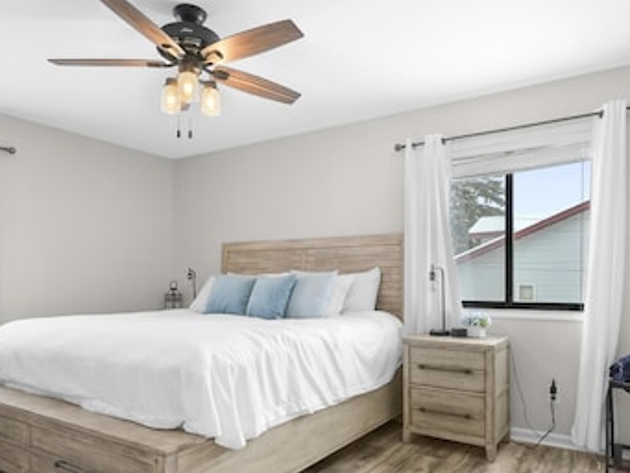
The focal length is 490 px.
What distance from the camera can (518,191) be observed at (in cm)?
339

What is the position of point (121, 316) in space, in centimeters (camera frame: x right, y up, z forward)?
(-125, -53, 316)

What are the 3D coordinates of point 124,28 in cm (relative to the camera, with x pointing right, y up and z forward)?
(-98, 106, 266)

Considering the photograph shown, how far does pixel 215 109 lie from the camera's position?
8.32ft

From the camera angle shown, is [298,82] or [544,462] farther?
[298,82]

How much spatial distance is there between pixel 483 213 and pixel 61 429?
2.91 meters

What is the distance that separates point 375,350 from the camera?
305cm

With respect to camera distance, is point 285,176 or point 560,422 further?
point 285,176

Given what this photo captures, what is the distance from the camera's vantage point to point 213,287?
3.92 meters

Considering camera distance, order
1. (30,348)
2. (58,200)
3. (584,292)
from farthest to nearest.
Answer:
(58,200) → (584,292) → (30,348)

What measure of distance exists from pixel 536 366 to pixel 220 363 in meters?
2.23

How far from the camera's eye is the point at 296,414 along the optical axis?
91.1 inches

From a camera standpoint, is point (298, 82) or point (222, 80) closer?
point (222, 80)

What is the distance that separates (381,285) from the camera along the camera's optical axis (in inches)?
149

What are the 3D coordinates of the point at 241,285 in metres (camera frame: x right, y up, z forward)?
(-0.57, -0.40, 3.79)

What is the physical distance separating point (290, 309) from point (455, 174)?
61.9 inches

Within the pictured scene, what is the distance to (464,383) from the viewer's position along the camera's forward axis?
2.84 meters

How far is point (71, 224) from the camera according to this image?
4345 mm

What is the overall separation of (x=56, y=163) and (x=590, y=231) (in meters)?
4.15

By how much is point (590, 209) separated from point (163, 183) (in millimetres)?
4000

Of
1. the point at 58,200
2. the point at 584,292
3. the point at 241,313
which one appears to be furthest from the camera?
the point at 58,200

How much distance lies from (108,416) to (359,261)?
7.62 feet

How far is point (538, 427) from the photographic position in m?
3.08
